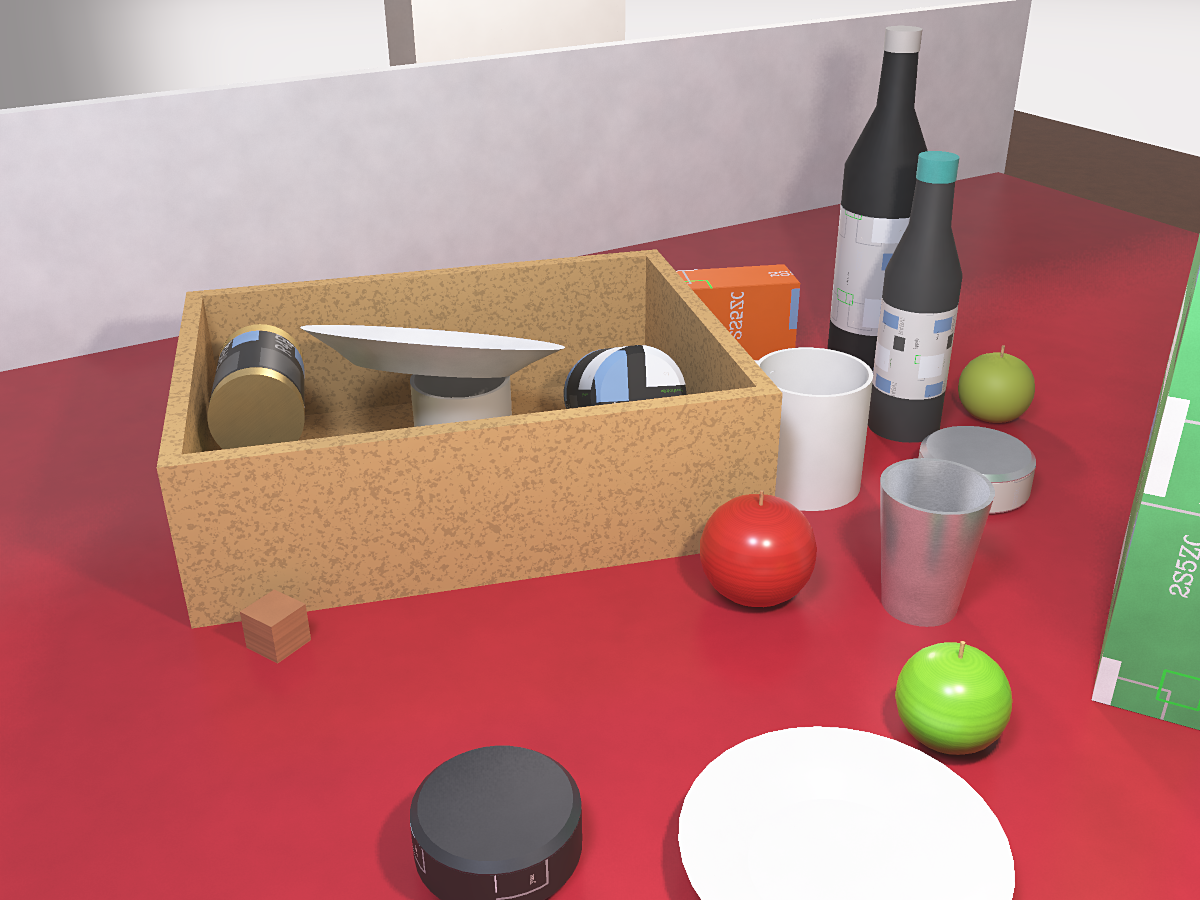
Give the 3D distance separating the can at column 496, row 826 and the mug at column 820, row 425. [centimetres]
40.3 cm.

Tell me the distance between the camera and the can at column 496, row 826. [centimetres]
56.5 cm.

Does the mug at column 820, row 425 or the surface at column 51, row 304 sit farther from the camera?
The surface at column 51, row 304.

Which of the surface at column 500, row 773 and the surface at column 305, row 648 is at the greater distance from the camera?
The surface at column 305, row 648.

